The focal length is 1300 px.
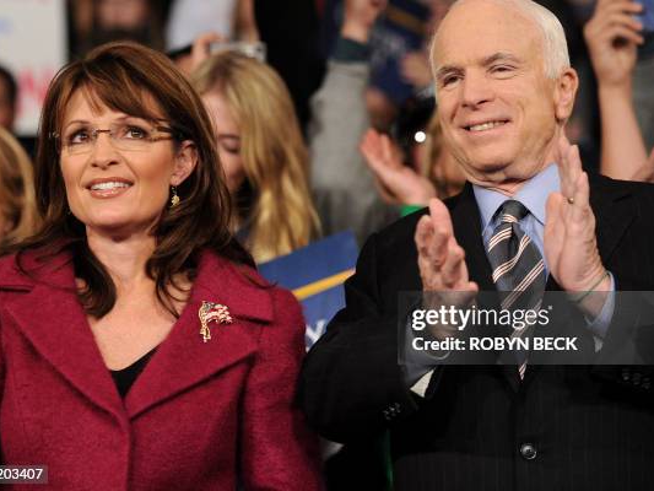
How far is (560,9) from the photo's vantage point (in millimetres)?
3868

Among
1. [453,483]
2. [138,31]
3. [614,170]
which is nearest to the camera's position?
[453,483]

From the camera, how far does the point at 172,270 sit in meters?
2.85

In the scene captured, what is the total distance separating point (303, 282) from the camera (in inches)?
137

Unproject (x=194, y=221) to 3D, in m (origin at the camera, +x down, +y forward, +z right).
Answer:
(-0.05, 2.93, -0.30)

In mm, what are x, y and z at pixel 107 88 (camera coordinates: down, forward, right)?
(-337, 2790, -473)

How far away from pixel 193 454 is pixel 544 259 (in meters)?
0.81

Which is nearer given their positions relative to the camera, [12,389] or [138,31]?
[12,389]

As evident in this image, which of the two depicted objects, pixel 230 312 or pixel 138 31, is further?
pixel 138 31

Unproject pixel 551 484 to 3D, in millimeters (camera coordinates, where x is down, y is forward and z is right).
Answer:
(455, 2466, 428)

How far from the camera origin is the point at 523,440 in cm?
248

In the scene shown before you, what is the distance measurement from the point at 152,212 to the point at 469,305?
2.72 ft

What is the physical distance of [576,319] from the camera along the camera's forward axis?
2427mm

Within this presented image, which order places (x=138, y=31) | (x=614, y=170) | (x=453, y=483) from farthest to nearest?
(x=138, y=31)
(x=614, y=170)
(x=453, y=483)

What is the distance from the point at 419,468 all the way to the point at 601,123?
1.64 m

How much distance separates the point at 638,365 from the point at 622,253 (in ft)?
0.86

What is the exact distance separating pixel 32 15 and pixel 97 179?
7.63 feet

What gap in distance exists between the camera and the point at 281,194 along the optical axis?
4020mm

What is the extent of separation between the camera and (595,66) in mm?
3842

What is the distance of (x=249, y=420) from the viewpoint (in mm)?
2725

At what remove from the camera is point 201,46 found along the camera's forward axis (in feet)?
14.4

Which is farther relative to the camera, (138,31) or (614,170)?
(138,31)

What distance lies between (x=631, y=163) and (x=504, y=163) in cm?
115
